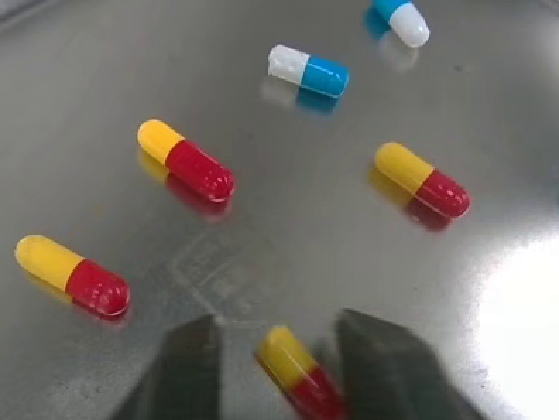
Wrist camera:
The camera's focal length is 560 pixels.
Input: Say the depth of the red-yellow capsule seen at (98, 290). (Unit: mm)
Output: It's roughly 104 mm from the lens.
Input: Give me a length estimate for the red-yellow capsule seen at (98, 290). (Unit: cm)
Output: 2.5 cm, roughly.
